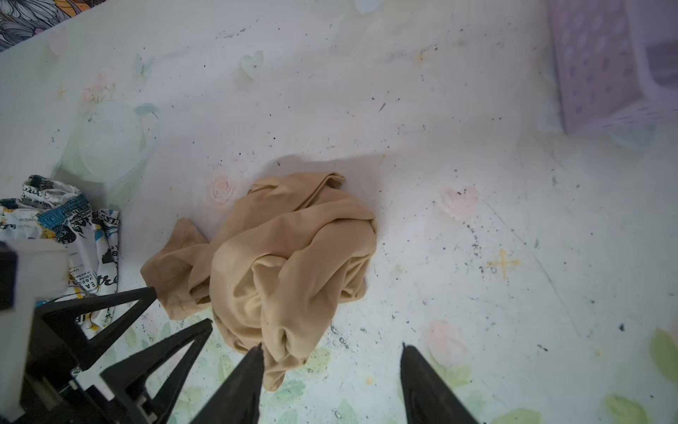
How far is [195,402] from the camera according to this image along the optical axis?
313mm

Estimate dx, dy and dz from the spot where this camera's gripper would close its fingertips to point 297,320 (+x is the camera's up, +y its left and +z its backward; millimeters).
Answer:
(-18, 25, -86)

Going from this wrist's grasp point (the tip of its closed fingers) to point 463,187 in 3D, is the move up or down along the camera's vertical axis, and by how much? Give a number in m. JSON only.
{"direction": "up", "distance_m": 0.084}

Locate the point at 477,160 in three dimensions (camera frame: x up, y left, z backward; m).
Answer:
(0.057, -0.141, -0.231)

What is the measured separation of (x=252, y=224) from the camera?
0.788 ft

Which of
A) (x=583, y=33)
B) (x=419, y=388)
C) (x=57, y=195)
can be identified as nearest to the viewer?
(x=419, y=388)

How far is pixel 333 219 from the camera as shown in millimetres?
214

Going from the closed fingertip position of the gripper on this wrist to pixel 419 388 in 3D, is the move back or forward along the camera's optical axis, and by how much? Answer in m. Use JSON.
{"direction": "back", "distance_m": 0.022}

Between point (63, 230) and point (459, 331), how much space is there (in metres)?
0.53

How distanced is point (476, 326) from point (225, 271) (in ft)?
0.78

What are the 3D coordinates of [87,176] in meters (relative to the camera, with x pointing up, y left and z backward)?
(0.074, 0.401, -0.390)

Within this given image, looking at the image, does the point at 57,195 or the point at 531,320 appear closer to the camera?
the point at 531,320

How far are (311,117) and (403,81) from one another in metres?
0.11

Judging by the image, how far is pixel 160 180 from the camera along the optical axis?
344 mm

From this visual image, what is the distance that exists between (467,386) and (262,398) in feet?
0.75

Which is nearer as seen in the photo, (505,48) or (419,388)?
(419,388)

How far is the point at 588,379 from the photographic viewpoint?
0.661 ft

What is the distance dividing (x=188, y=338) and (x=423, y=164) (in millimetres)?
263

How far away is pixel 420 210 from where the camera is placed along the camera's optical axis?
0.24m

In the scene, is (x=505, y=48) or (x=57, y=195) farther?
(x=57, y=195)

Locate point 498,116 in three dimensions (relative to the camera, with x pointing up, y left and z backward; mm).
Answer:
(97, -158, -227)

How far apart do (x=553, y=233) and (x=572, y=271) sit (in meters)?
0.03

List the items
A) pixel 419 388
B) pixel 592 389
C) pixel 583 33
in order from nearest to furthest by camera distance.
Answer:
pixel 419 388 < pixel 583 33 < pixel 592 389

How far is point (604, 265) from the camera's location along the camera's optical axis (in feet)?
0.66

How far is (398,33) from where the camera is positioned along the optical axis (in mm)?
257

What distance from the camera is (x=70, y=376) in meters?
0.17

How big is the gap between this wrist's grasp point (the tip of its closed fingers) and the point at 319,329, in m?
0.10
